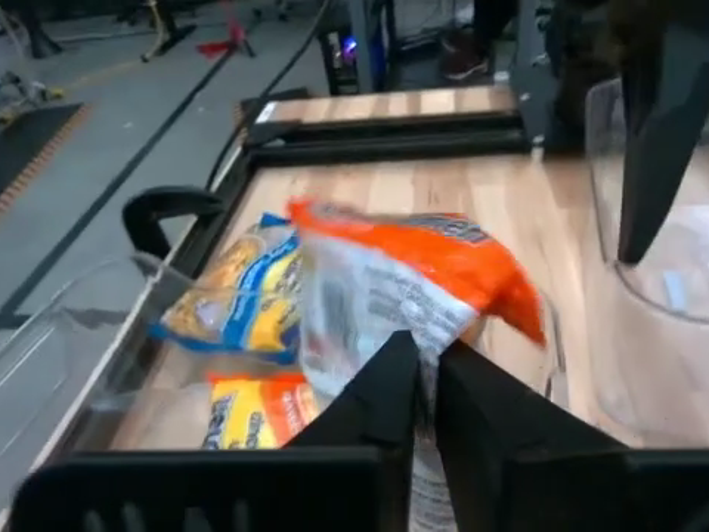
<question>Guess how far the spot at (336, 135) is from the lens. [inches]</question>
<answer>Estimated at 21.2 inches.</answer>
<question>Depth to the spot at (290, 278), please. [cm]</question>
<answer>Maybe 32.9 centimetres.</answer>
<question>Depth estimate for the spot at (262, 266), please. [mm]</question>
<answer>Around 339 millimetres.</answer>
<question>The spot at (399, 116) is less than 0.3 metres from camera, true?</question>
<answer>No</answer>
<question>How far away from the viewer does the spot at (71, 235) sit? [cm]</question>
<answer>Roughly 188.6 centimetres.</answer>
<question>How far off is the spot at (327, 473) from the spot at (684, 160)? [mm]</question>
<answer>I get 152 millimetres.</answer>
